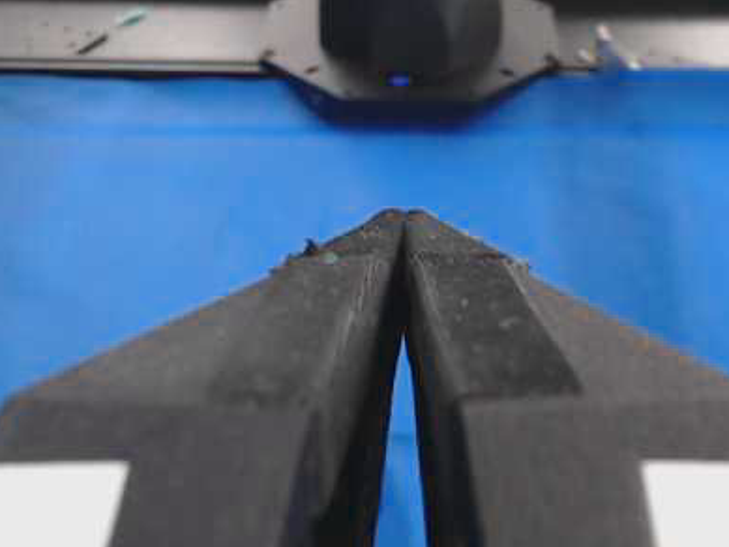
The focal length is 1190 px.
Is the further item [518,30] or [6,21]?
[6,21]

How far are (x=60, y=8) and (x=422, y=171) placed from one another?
0.364 m

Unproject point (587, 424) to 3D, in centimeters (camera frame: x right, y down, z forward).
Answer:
(1.7, 1.1, 9.0)

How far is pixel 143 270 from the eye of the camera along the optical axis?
0.642m

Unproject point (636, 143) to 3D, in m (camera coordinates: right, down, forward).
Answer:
(0.171, -0.082, 0.742)

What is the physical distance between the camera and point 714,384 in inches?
3.67

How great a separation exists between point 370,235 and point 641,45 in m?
0.757

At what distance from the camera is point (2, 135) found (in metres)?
0.749

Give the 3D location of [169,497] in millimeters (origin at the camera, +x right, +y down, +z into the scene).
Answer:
(-13, 15, 79)

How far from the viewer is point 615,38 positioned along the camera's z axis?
2.858 feet

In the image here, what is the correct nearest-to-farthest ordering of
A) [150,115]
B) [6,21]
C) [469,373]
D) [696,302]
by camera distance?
1. [469,373]
2. [696,302]
3. [150,115]
4. [6,21]

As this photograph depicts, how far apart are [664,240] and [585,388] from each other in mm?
586

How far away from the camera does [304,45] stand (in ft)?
2.608

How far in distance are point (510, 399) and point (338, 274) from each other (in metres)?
0.040

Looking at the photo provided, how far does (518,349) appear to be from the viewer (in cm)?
10.6

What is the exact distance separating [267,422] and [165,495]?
14 mm

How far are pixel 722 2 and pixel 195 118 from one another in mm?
435

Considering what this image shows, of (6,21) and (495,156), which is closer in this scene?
(495,156)

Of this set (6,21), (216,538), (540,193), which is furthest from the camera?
(6,21)

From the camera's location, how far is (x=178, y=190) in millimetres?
702

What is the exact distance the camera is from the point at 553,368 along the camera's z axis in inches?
3.96

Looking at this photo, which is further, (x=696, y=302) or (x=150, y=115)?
(x=150, y=115)

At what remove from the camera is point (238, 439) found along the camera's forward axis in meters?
0.090
